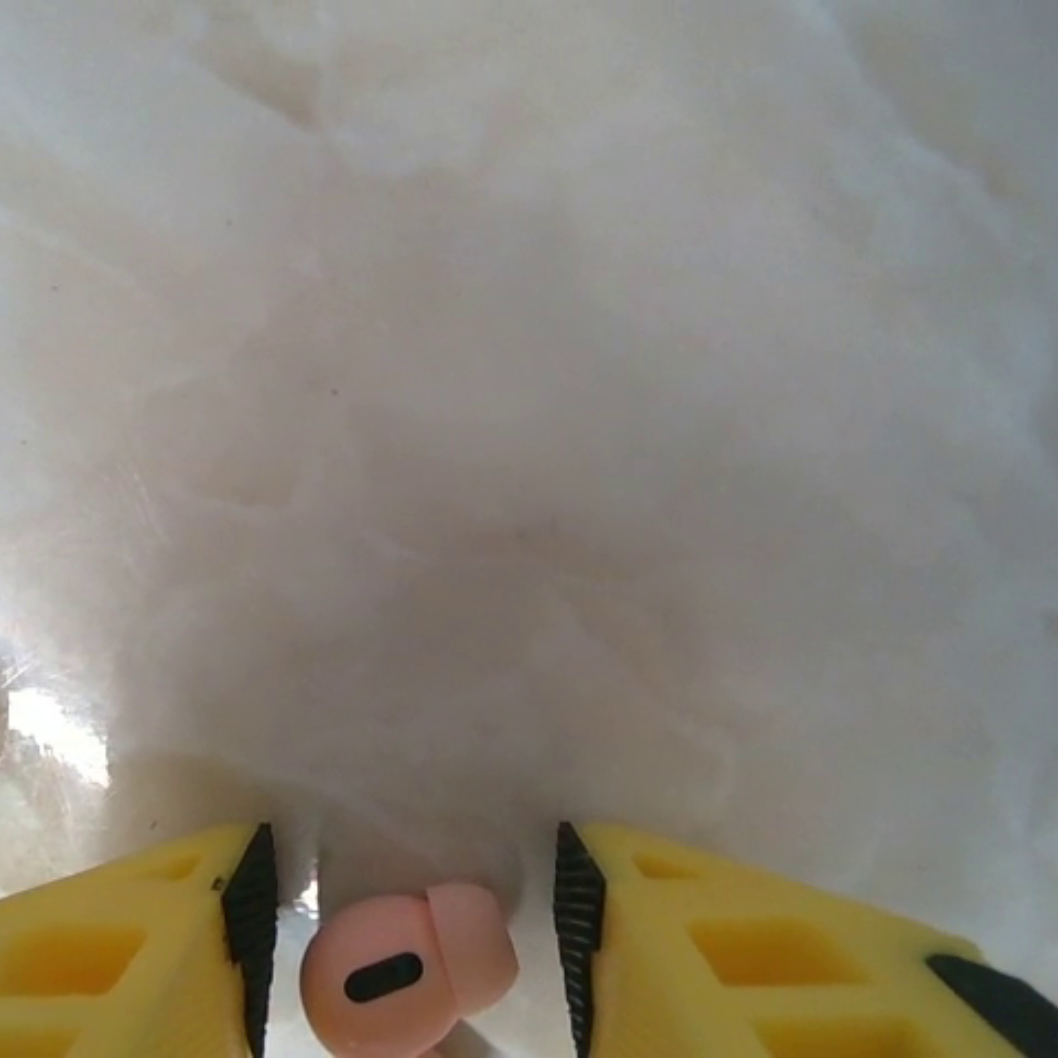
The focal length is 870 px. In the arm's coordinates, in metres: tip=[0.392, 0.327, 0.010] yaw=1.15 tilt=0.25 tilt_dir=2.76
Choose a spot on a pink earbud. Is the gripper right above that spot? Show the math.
Pink earbud: at (397, 968)
Spot straight below the gripper: (420, 865)
Error right in the image ≈ -0.003 m
Error up in the image ≈ -0.006 m
Image right, in the arm's axes = (cos(yaw), sin(yaw)) = (cos(1.15), sin(1.15)) = (0.408, 0.913)
Image up, in the arm's axes = (-sin(yaw), cos(yaw)) = (-0.913, 0.408)
Move = error right × image right + error up × image up = -0.003 × (0.408, 0.913) + (-0.006) × (-0.913, 0.408) = (0.004, -0.005) m
Target = tip + move = (0.392, 0.327) + (0.004, -0.005) = (0.396, 0.322) m
Length of the move = √(0.004² + (-0.005)²) = 0.006 m
Lined up (within 0.02 m)? 0.006 < 0.02, so yes
